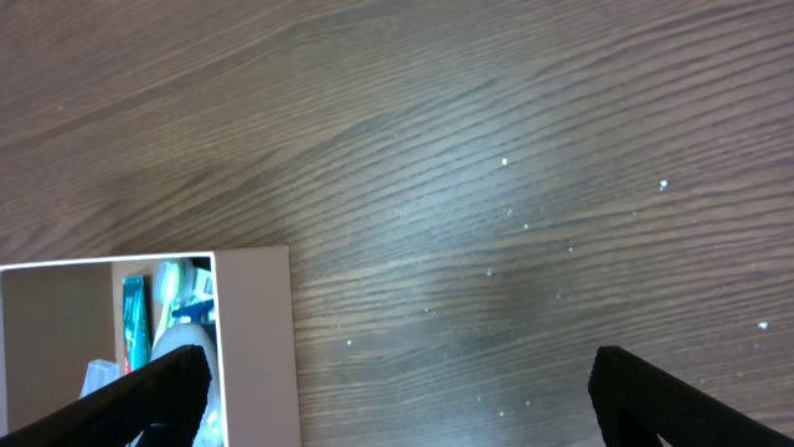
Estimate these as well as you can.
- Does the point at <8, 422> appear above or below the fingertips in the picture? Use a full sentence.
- The point at <8, 422> appears below the fingertips in the picture.
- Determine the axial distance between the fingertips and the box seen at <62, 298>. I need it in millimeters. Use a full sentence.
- The forward distance from the fingertips along the approach axis to the box seen at <62, 298> is 208 mm.
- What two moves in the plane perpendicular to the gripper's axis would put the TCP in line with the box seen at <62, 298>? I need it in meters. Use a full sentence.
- It's 0.284 m left and 0.129 m down in the gripper's frame.
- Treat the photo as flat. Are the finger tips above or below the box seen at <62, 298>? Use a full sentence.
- The finger tips appear below the box seen at <62, 298> in the photo.
